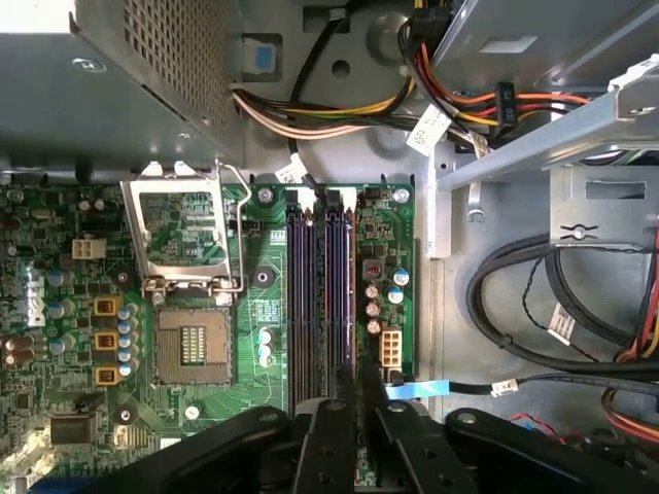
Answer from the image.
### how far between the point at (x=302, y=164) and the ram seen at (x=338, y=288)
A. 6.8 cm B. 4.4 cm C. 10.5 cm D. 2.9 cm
A.

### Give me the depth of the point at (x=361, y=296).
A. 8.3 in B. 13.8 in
A.

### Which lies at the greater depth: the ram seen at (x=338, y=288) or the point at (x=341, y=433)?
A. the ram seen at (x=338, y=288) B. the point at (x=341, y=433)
A.

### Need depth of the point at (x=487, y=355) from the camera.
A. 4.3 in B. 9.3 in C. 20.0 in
B.

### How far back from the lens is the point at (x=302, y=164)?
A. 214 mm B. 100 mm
A.

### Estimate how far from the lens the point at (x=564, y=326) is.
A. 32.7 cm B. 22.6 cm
B.

